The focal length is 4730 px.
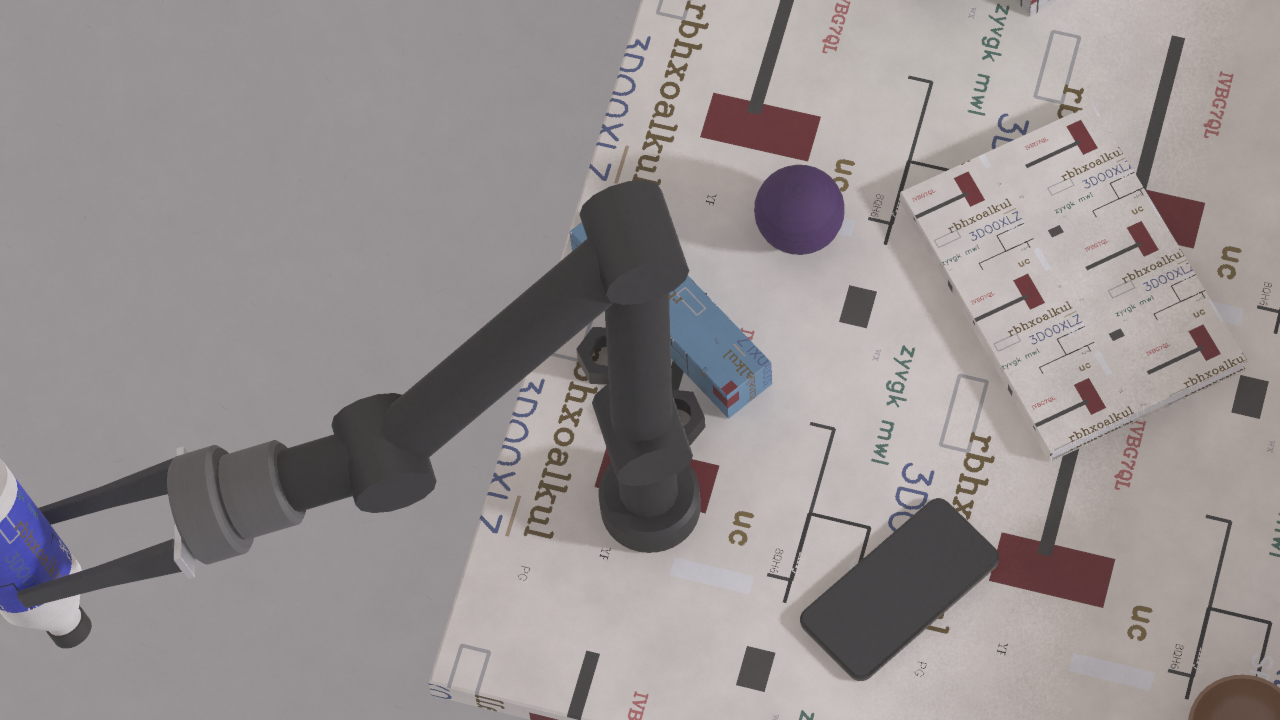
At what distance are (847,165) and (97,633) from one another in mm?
938

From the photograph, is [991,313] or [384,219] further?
[384,219]

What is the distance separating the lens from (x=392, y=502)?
323.1 centimetres

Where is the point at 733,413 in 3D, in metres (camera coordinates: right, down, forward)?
(0.071, 0.040, 3.571)

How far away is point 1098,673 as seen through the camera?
3476mm

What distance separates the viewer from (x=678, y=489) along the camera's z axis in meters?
3.513

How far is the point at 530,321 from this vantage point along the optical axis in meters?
3.150

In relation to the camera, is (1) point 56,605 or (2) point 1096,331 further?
(2) point 1096,331

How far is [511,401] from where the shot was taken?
4.291m

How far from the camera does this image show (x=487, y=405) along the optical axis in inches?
125.60

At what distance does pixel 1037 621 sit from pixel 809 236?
1.120ft

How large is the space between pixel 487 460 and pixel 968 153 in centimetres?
76.7

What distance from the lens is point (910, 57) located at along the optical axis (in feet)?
12.120

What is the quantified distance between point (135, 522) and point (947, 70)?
0.971 metres

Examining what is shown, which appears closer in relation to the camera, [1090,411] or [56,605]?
[56,605]

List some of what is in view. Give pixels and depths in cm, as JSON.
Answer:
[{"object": "phone", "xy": [899, 589], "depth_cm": 350.1}, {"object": "ball", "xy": [799, 209], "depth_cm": 357.0}]

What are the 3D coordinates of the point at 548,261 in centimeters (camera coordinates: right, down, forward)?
(-8.4, -9.0, 434.8)

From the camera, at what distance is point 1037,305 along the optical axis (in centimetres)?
358.2
